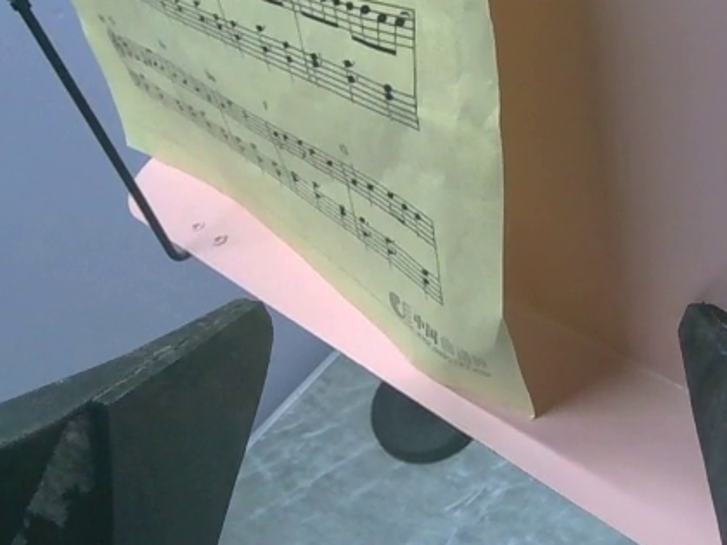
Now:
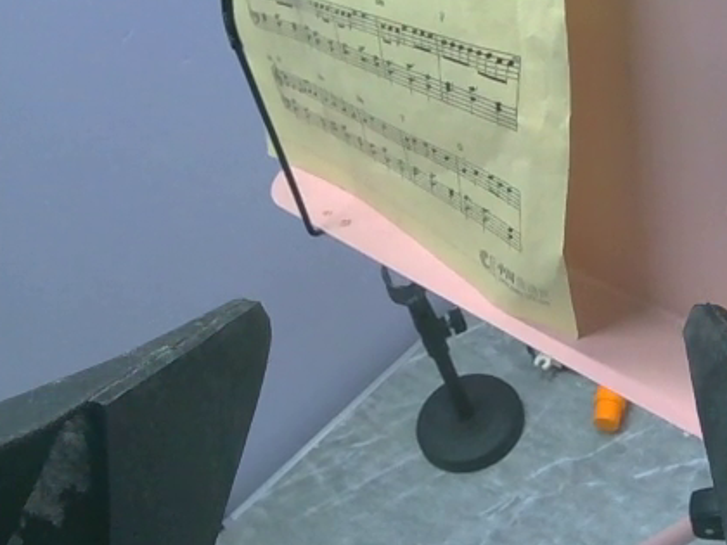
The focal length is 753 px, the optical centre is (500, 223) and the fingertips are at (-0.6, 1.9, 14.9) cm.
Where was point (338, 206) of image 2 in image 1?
[212, 216]
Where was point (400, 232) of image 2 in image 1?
[292, 253]
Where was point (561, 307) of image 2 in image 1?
[507, 379]
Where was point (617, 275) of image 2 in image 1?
[584, 316]
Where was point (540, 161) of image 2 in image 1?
[459, 178]
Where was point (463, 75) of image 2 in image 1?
[332, 42]
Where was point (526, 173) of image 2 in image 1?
[439, 195]
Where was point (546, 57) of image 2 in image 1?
[453, 10]
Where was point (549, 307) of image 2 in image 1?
[490, 378]
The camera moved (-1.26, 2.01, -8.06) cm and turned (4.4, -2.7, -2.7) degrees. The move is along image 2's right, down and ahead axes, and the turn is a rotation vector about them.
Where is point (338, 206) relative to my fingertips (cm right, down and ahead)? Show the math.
Match in image 1: (212, 216)
Lens distortion: small
Corrected for the turn = (212, 216) rotated by (-4.4, 2.7, 2.7) degrees = (251, 261)
Parallax in x = 251 − 338 = -87 px
Pixels from centre = 251 − 500 = -249 px
Depth = (focal length × move right − pixels from centre × move ahead) / parallax = (753 × (-1.26) − (-249) × (-8.06)) / (-87) = (-948.78 − 2006.94) / (-87) = -2955.72 / (-87) = 34.0 cm
Right of the camera = (x − centre x) × depth / focal length = (338 − 500) × 34.0 / 753 = -7.3 cm
Down from the camera = (y − centre y) × depth / focal length = (206 − 223) × 34.0 / 753 = -0.8 cm
Offset = (right, down, depth) − fingertips = (-7.3, -0.8, 34.0) − (-0.6, 1.9, 14.9) = (-6.7, -2.7, 19.1) cm
Would the fingertips close on that exact spot? no
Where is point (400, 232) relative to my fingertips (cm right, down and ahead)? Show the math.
Match in image 1: (292, 253)
Lens distortion: small
Corrected for the turn = (292, 253) rotated by (-4.4, 2.7, 2.7) degrees = (326, 302)
Parallax in x = 326 − 400 = -74 px
Pixels from centre = 326 − 500 = -174 px
Depth = (focal length × move right − pixels from centre × move ahead) / parallax = (753 × (-1.26) − (-174) × (-8.06)) / (-74) = (-948.78 − 1402.44) / (-74) = -2351.22 / (-74) = 31.8 cm
Right of the camera = (x − centre x) × depth / focal length = (400 − 500) × 31.8 / 753 = -4.2 cm
Down from the camera = (y − centre y) × depth / focal length = (232 − 223) × 31.8 / 753 = 0.4 cm
Offset = (right, down, depth) − fingertips = (-4.2, 0.4, 31.8) − (-0.6, 1.9, 14.9) = (-3.6, -1.5, 16.9) cm
Would the fingertips close on that exact spot? no
